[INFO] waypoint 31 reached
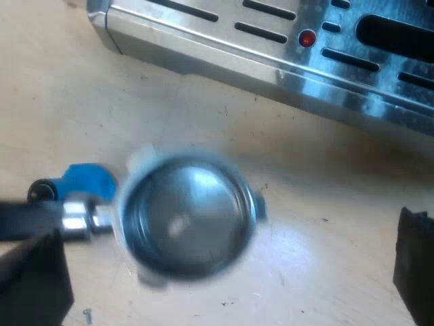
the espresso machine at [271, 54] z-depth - 272 millimeters
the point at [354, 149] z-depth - 316 millimeters
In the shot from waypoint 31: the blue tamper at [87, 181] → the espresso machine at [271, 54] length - 174 millimeters
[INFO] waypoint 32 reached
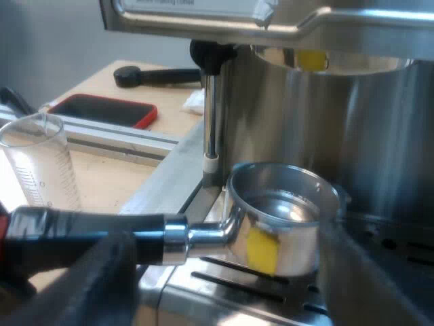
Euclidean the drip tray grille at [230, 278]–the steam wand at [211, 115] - 123 millimeters
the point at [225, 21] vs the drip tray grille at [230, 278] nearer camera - the point at [225, 21]
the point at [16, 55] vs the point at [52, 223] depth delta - 1086 millimeters
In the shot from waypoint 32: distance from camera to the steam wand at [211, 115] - 321 millimeters
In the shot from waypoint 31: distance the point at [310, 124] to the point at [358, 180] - 56 millimeters
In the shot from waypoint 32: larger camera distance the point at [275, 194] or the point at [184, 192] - the point at [184, 192]
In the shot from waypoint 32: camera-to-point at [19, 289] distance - 191 millimeters
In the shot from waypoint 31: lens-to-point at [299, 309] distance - 324 millimeters
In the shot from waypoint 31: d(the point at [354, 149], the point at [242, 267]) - 127 millimeters
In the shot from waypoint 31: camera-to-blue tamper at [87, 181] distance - 332 millimeters
